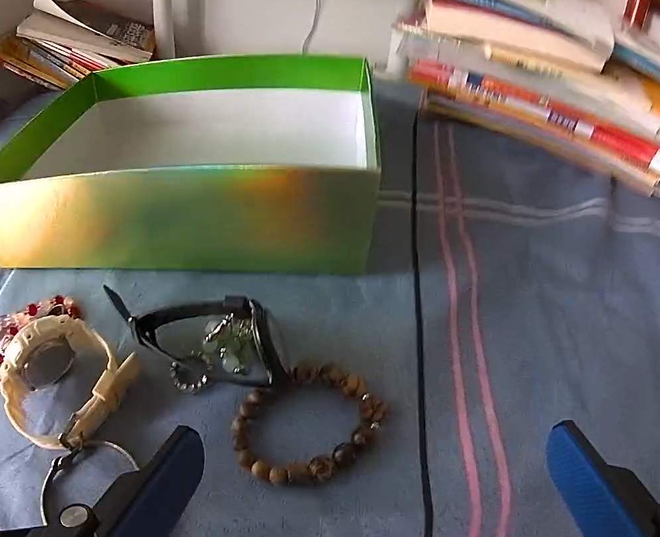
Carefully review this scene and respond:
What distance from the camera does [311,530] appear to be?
0.471 ft

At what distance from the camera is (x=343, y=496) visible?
155 mm

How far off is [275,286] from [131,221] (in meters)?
0.094

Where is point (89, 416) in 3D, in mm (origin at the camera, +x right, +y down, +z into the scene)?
(-117, 66, 162)

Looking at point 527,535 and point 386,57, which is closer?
point 527,535

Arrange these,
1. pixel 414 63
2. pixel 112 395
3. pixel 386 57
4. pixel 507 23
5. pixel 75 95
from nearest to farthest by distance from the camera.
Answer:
pixel 112 395
pixel 507 23
pixel 75 95
pixel 414 63
pixel 386 57

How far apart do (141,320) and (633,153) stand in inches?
18.33

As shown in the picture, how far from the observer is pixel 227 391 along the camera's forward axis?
19.1cm

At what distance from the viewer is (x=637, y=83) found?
1.019 feet

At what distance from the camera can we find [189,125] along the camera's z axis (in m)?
0.381

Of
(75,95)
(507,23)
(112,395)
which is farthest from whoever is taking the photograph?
(75,95)

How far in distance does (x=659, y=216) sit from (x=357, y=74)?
34.2 centimetres

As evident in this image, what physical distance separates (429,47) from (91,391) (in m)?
0.385

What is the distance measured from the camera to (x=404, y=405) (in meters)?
0.188

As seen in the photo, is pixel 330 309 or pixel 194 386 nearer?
pixel 194 386

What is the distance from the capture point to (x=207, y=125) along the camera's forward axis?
1.254 ft

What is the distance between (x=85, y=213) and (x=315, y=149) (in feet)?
0.684

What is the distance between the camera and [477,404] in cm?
18.9

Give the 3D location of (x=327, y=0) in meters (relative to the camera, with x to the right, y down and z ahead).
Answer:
(-0.016, -0.405, 0.524)

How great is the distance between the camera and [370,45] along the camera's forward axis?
0.569 meters

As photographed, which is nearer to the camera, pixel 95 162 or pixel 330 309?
pixel 330 309

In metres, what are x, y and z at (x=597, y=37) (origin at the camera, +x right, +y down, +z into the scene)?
(0.199, -0.189, 0.233)

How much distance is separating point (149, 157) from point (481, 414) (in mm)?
341
